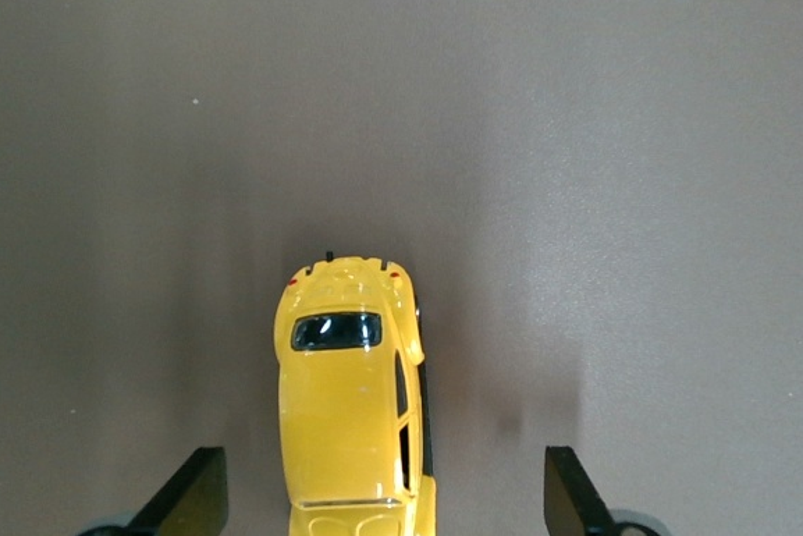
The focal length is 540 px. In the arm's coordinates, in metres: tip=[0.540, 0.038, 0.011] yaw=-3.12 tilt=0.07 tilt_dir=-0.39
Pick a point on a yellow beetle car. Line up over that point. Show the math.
Yellow beetle car: pixel (352, 421)
Going straight down, the gripper lands at: (386, 457)
Error right in the picture ≈ -0.007 m
Error up in the picture ≈ 0.017 m
Picture right, in the arm's axes = (cos(yaw), sin(yaw)) = (cos(-3.12), sin(-3.12)) = (-1.000, -0.022)
Picture up, in the arm's axes = (-sin(yaw), cos(yaw)) = (0.022, -1.000)
Move = error right · picture right + error up · picture up = -0.007 · (-1.000, -0.022) + 0.017 · (0.022, -1.000) = (0.007, -0.017) m
Target = tip + move = (0.540, 0.038) + (0.007, -0.017) = (0.547, 0.021) m
Length of the move = √(0.007² + (-0.017)²) = 0.018 m
Lined up to begin with (within 0.02 m)? 0.018 < 0.02, so yes
